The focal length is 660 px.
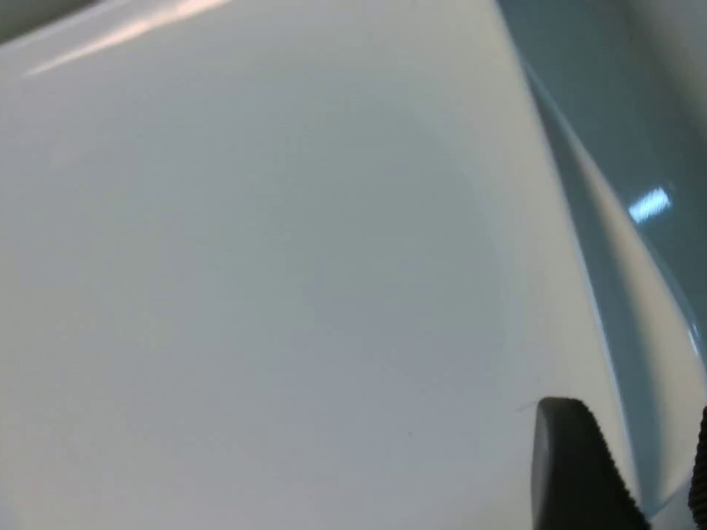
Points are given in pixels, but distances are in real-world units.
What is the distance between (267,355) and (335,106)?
84mm

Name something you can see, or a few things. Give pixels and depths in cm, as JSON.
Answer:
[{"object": "plate", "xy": [257, 295], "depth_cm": 22.2}]

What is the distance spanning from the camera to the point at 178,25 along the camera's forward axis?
22.8 cm

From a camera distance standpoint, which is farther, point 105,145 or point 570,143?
point 105,145

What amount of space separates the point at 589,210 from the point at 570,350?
4.1 centimetres

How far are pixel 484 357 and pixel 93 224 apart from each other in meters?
0.144

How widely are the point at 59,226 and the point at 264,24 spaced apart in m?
0.102

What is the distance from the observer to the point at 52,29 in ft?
0.777

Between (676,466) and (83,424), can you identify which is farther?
(83,424)

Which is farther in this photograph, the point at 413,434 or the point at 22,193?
the point at 22,193

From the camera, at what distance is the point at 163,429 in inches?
9.06

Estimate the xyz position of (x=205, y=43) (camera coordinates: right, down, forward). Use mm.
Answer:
(-49, -74, 227)

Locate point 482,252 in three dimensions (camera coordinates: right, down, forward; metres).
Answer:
(0.038, -0.004, 0.197)

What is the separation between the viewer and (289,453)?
0.708 ft

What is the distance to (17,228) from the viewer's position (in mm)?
248

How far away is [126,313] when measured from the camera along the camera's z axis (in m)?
0.237

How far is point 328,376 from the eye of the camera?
213mm

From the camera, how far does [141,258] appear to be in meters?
0.236
